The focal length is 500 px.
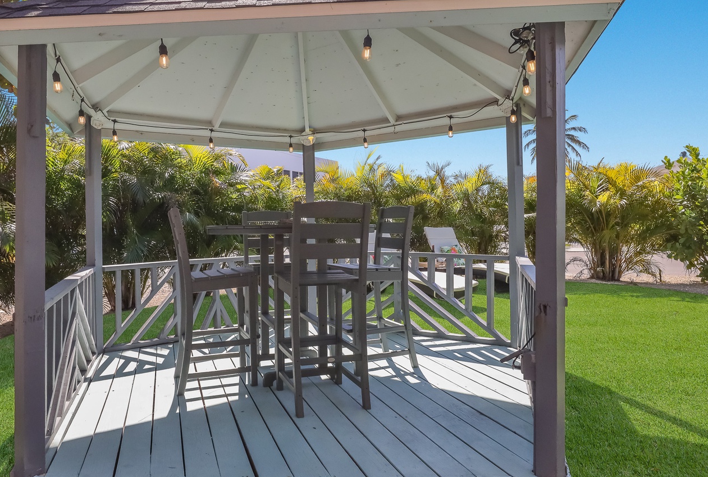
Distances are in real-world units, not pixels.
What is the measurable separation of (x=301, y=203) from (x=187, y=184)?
274 inches

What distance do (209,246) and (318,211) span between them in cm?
646

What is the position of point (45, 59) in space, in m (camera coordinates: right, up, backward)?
(-1.55, 0.90, -2.44)

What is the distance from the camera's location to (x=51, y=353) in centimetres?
309

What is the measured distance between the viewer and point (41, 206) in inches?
98.6

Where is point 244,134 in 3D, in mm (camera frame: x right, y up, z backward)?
(-1339, 1269, -6047)

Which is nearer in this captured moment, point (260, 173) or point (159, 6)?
point (159, 6)

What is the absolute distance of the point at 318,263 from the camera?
3.80 metres

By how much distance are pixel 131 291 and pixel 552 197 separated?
8.09 metres

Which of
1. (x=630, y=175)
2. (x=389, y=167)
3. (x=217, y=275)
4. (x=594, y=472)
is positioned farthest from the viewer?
(x=389, y=167)

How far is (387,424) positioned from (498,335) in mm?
2428

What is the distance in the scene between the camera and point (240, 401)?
348 centimetres

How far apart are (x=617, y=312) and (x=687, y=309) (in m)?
1.09

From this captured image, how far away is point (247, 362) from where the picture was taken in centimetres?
454

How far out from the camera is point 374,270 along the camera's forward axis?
155 inches

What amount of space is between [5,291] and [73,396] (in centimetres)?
346

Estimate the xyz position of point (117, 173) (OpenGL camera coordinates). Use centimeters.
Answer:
(-402, 110, -835)

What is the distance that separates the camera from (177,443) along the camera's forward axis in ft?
9.23

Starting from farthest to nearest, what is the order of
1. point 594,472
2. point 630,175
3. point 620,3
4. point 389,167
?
1. point 389,167
2. point 630,175
3. point 594,472
4. point 620,3

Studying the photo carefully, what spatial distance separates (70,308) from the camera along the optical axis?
3591 mm

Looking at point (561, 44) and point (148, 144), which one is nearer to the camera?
point (561, 44)

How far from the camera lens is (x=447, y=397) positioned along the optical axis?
11.8ft
